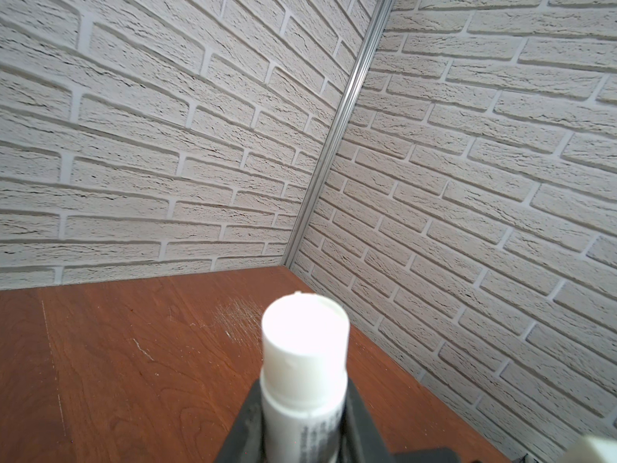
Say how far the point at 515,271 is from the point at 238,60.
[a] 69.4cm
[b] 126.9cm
[a] 69.4cm

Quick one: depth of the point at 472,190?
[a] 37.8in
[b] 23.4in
[b] 23.4in

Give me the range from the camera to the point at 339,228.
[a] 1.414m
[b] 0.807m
[b] 0.807m

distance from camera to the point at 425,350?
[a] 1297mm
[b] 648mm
[b] 648mm

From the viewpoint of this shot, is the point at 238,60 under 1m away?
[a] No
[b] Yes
[b] Yes

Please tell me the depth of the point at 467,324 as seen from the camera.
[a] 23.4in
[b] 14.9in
[a] 23.4in

